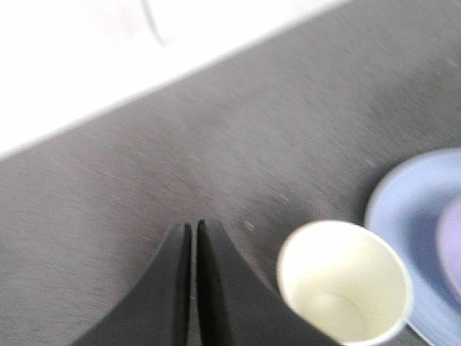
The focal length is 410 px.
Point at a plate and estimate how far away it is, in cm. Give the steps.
Location: (407, 204)
Edges: (416, 157), (416, 332)
Size in pixels = 332 - 157 = 175 px
Physical size ≈ 17.1 cm
Distance = focal length × physical size / size in pixels = 410 × 17.1 / 175 = 40.1 cm
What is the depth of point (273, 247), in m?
0.438
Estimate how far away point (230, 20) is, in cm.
59.1
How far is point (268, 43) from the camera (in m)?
0.625
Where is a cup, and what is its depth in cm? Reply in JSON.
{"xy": [344, 279], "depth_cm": 35.2}
